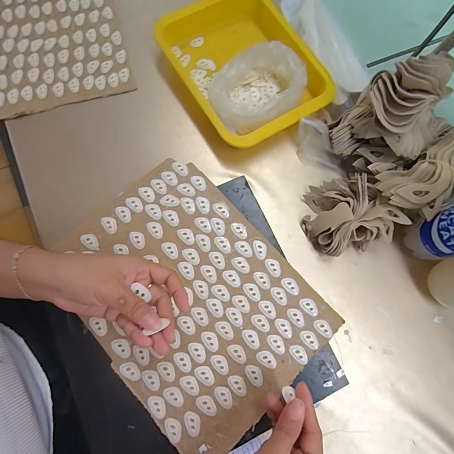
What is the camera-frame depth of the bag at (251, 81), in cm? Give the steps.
Opposite edges: (214, 110), (301, 60)
Actual size across the line of sight ≈ 15.4 cm
Size in pixels = √((301 - 214)² + (110 - 60)²) = 100 px
Focal length ≈ 270 px
Distance from the camera = focal length · actual size / size in pixels = 270 · 15.4 / 100 = 41.6 cm
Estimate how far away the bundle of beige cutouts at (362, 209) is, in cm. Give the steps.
Opposite edges: (307, 238), (400, 210)
Actual size across the line of sight ≈ 13.6 cm
Size in pixels = √((400 - 307)² + (238 - 210)²) = 97 px
Distance from the camera = focal length · actual size / size in pixels = 270 · 13.6 / 97 = 37.9 cm
